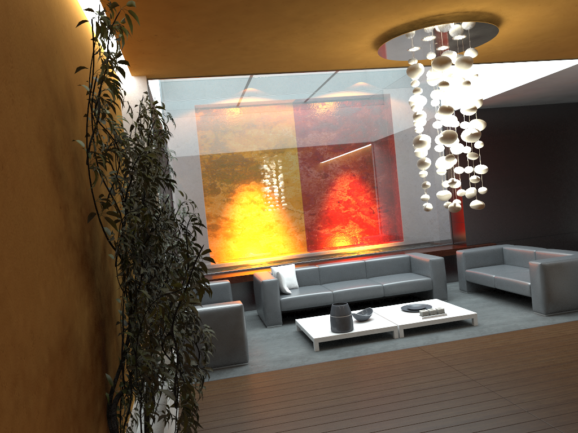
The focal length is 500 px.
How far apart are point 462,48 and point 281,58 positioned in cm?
165

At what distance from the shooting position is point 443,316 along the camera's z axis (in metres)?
5.98

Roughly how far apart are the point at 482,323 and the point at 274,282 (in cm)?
270

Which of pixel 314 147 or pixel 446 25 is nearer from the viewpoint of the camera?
pixel 446 25

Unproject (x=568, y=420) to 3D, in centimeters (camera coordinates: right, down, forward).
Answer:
(191, 140, 343)

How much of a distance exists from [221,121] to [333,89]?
6.78ft

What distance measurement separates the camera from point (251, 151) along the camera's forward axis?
28.1 feet

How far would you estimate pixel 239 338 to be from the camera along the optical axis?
5311 mm

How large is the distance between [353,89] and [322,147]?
121cm

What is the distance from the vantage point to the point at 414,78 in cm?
420

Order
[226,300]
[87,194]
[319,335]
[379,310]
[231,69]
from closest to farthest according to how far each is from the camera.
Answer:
1. [87,194]
2. [231,69]
3. [319,335]
4. [379,310]
5. [226,300]

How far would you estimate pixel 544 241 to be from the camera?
360 inches

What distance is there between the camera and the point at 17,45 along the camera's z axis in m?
1.71

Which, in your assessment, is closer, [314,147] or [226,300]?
[226,300]

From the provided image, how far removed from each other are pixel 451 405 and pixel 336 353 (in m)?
1.75

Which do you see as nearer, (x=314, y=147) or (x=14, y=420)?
(x=14, y=420)

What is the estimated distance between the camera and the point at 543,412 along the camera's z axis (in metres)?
3.57

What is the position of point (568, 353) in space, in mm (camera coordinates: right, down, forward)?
(2623, 1292, 4704)

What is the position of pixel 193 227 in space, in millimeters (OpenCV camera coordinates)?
(-525, 60, 2747)

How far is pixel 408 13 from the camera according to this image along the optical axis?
147 inches

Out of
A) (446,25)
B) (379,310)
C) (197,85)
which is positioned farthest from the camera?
(197,85)

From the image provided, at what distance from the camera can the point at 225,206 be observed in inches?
334

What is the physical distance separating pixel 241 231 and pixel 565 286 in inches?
192
